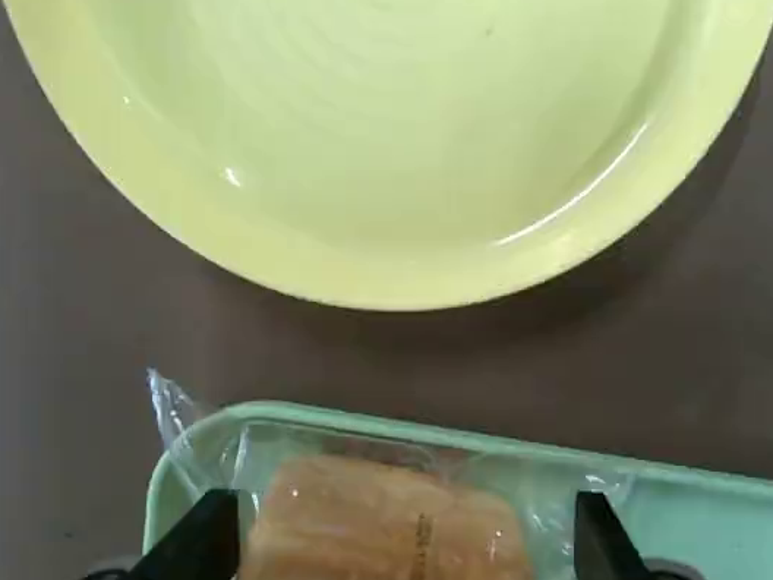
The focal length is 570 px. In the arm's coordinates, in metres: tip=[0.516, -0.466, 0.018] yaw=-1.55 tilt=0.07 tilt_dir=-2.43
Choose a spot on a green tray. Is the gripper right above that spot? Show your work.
Green tray: at (759, 538)
Spot straight below the gripper: (411, 499)
Gap right in the picture: about 0.109 m
Gap up in the picture: about -0.025 m
Picture right, in the arm's axes = (cos(yaw), sin(yaw)) = (cos(-1.55), sin(-1.55)) = (0.021, -1.000)
Picture up, in the arm's axes = (-sin(yaw), cos(yaw)) = (1.000, 0.021)
Move = gap right * picture right + gap up * picture up = 0.109 * (0.021, -1.000) + (-0.025) * (1.000, 0.021) = (-0.023, -0.110) m
New position = tip + move = (0.516, -0.466) + (-0.023, -0.110) = (0.493, -0.576) m
Distance to move = sqrt((-0.023)^2 + (-0.110)^2) = 0.112 m
Lined up (within 0.02 m)? 0.112 >= 0.02, so no
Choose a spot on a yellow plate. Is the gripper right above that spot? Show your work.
Yellow plate: at (382, 132)
Spot straight below the gripper: (411, 499)
Gap right in the picture: about -0.007 m
Gap up in the picture: about 0.099 m
Picture right, in the arm's axes = (cos(yaw), sin(yaw)) = (cos(-1.55), sin(-1.55)) = (0.021, -1.000)
Picture up, in the arm's axes = (-sin(yaw), cos(yaw)) = (1.000, 0.021)
Move = gap right * picture right + gap up * picture up = -0.007 * (0.021, -1.000) + 0.099 * (1.000, 0.021) = (0.099, 0.009) m
New position = tip + move = (0.516, -0.466) + (0.099, 0.009) = (0.615, -0.457) m
Distance to move = sqrt(0.099^2 + 0.009^2) = 0.099 m
Lined up (within 0.02 m)? 0.099 >= 0.02, so no
